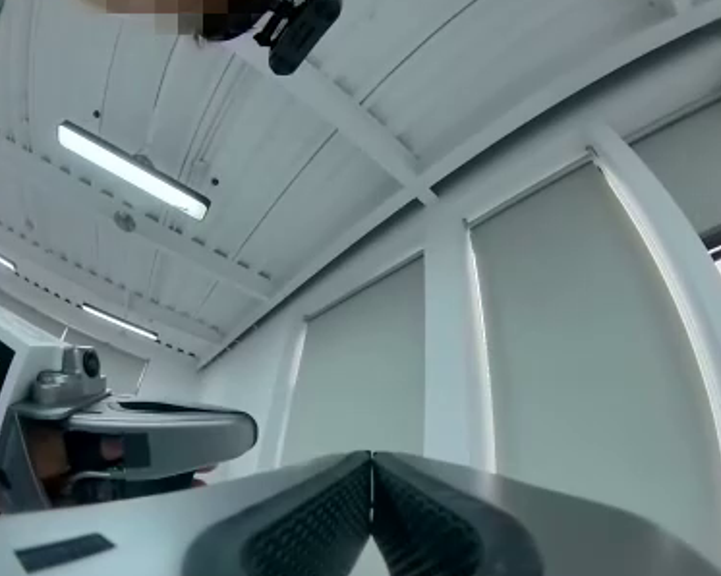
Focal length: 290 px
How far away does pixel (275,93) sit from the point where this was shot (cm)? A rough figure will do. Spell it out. One hundred thirty-eight centimetres.
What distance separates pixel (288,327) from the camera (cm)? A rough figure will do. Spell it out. Two hundred fifty-three centimetres.
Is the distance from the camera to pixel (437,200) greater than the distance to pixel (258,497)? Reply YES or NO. YES.
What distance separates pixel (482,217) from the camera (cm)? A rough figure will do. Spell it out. One hundred fifty centimetres.
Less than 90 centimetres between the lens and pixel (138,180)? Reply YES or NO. NO.
